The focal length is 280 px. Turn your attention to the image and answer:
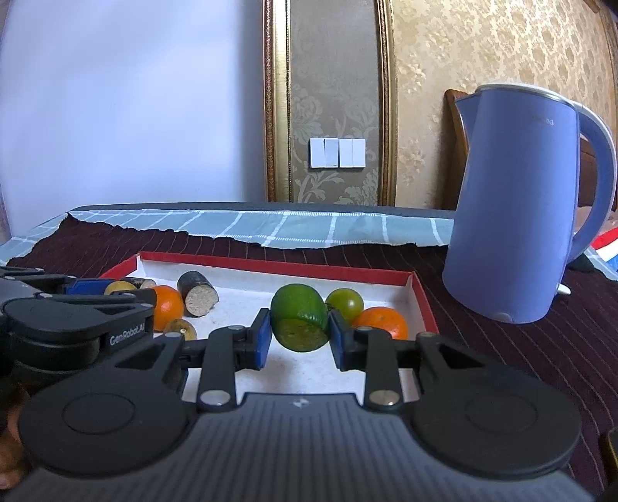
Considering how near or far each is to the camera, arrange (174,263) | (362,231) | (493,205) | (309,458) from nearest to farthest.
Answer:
(309,458) < (493,205) < (174,263) < (362,231)

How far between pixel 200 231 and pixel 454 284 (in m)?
0.406

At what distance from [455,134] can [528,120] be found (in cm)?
88.4

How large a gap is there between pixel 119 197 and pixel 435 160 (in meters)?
1.158

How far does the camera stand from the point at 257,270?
29.6cm

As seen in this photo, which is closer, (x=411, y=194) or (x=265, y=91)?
(x=265, y=91)

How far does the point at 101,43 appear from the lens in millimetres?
676

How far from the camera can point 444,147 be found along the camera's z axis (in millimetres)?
926

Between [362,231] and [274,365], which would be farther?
[362,231]

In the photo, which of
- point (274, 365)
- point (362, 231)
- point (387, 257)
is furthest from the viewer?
point (362, 231)

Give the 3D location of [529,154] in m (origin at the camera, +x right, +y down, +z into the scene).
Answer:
(0.203, -0.080, 0.186)

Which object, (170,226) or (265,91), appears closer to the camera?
(170,226)

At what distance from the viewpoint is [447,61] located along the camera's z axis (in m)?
0.808

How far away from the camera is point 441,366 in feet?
0.218

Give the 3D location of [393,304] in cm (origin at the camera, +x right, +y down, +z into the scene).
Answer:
(9.2, 5.9, 26.9)

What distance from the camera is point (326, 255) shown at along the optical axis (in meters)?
0.376

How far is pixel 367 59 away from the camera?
0.748 metres

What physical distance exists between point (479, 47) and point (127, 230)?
4.439 ft

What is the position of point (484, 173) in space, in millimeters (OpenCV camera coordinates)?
(179, -69, 232)

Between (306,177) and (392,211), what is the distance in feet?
1.229

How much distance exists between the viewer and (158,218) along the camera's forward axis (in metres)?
0.574

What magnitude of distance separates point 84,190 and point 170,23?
69.0cm

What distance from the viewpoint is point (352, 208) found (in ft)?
1.856
